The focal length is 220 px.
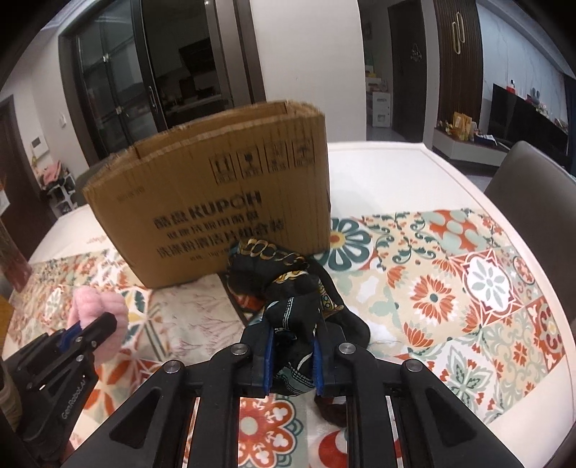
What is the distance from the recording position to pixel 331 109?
3.662 feet

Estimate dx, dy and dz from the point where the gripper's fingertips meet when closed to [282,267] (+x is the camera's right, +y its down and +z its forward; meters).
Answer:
(-0.006, -0.026, -0.011)

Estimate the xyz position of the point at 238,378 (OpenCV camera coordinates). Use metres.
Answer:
(-0.018, 0.045, 0.065)

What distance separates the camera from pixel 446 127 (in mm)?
1587

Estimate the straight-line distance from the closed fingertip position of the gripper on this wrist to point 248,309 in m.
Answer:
0.089

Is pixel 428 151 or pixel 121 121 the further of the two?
pixel 121 121

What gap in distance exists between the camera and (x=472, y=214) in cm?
26.8

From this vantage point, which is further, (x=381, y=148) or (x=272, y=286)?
(x=381, y=148)

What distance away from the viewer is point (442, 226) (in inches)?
10.13

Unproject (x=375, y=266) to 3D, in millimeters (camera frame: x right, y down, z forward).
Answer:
(91, 20, 229)

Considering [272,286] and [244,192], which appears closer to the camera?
[272,286]

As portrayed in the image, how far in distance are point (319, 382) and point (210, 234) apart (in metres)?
0.169

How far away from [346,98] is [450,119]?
157.1 cm

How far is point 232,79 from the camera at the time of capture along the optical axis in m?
1.112

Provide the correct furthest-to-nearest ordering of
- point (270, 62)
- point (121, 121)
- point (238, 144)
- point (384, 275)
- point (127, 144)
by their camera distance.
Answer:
point (127, 144), point (121, 121), point (270, 62), point (384, 275), point (238, 144)

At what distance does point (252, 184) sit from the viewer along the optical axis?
0.568 feet

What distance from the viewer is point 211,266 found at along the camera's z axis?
0.227 meters

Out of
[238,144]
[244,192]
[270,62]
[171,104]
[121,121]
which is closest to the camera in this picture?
[238,144]

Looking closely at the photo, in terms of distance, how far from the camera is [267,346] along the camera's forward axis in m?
0.082

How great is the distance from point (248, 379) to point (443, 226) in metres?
0.306

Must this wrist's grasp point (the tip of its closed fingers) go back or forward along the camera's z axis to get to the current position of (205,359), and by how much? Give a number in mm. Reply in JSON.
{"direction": "forward", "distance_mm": 28}

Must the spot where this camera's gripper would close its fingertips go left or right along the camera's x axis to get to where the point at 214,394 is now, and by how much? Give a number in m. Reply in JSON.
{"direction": "left", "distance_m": 0.024}

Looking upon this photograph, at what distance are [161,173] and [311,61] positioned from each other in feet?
4.099

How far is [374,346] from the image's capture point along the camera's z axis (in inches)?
6.61

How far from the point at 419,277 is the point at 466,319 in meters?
0.072

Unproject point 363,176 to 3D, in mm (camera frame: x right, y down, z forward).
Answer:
(130, -128, 370)

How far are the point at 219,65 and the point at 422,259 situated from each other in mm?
1620
